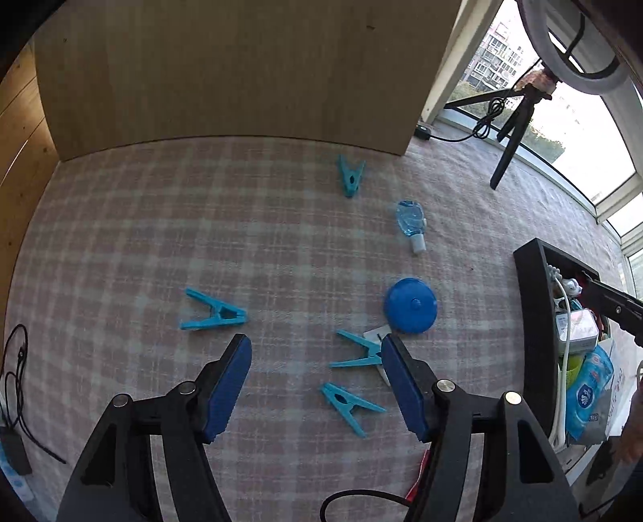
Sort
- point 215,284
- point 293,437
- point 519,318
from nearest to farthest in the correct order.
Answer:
point 293,437, point 215,284, point 519,318

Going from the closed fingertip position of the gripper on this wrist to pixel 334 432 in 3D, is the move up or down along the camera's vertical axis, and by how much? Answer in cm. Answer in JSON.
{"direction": "down", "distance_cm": 8.1}

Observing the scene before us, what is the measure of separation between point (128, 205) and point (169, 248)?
78mm

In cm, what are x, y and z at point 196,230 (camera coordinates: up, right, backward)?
(3.3, -10.3, -18.8)

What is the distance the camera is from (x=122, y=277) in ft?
0.530

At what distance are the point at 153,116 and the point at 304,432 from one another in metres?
0.341

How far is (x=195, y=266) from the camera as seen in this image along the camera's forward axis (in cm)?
17.7

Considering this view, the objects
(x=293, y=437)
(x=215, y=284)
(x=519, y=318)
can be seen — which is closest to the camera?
(x=293, y=437)

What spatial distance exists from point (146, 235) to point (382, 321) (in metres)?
0.213

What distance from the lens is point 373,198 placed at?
229 millimetres

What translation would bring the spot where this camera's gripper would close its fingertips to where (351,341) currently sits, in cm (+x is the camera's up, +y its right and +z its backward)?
(-1.7, 2.4, -4.6)

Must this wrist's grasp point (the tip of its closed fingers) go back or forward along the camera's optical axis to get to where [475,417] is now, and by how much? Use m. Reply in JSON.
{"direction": "back", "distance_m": 0.073}

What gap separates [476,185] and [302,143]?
0.782 ft

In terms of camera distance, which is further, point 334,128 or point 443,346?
point 334,128

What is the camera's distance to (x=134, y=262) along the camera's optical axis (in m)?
0.168

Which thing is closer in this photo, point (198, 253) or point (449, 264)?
point (198, 253)

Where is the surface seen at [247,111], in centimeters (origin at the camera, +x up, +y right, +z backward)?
(16.4, -7.4, -21.0)

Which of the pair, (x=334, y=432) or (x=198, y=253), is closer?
(x=334, y=432)

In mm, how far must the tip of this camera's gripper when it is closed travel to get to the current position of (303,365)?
48

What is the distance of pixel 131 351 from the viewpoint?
0.143 meters

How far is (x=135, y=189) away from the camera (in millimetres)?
191

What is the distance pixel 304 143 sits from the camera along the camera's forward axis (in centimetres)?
24.4

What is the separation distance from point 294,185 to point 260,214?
45 millimetres

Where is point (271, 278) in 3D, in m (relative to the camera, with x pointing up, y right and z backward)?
(-0.006, -0.035, -0.184)

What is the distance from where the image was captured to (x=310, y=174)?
228 mm

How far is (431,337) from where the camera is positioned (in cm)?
18.7

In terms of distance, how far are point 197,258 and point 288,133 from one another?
163 millimetres
